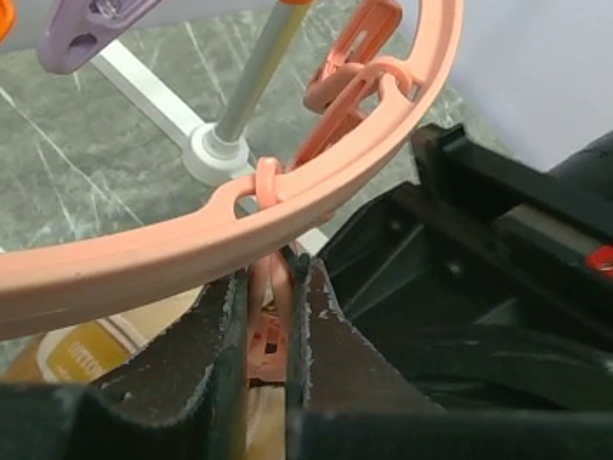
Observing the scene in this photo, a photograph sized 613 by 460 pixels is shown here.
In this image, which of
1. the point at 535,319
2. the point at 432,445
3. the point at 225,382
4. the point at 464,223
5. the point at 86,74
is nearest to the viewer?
the point at 432,445

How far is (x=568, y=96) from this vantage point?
884 mm

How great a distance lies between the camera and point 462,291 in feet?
0.633

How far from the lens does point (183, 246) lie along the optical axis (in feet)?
0.379

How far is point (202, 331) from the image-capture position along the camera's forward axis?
100mm

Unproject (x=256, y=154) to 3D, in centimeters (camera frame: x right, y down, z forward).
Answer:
(-5.0, -7.7, 68.5)

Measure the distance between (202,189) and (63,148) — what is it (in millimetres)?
126

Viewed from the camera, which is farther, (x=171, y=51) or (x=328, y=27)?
(x=328, y=27)

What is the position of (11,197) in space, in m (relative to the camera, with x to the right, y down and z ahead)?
(-0.232, -0.026, 0.534)

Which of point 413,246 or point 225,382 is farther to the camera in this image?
point 413,246

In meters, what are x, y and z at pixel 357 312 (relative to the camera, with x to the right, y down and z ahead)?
(0.015, 0.024, 0.200)

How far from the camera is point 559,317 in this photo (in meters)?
0.164

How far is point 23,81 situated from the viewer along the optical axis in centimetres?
60.4

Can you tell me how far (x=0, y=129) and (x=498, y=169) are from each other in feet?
1.604

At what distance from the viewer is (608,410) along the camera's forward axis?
0.154 meters

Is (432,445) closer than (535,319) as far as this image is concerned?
Yes

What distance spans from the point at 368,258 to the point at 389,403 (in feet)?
0.439

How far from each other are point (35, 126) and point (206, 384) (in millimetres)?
561

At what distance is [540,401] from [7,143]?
510 millimetres

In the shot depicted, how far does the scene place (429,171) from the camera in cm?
21.0

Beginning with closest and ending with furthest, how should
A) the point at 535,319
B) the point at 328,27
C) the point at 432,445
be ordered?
the point at 432,445
the point at 535,319
the point at 328,27

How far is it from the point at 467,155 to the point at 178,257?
11.5 centimetres

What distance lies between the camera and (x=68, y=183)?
22.25 inches
